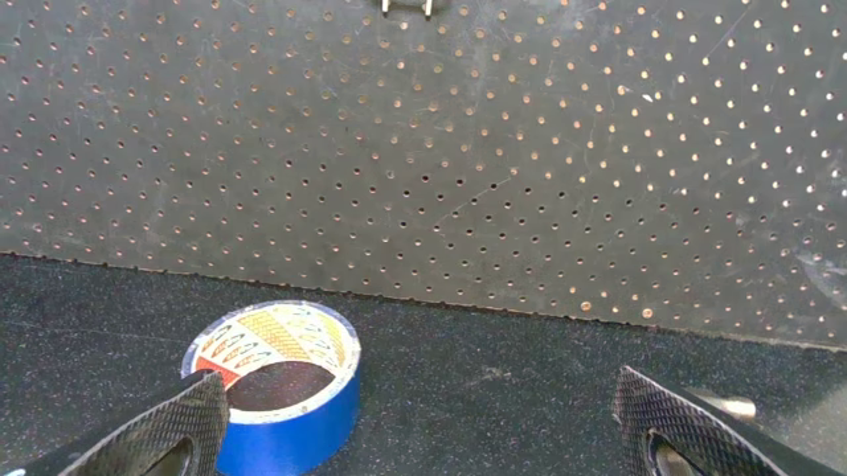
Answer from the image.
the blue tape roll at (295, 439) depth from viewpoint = 217 mm
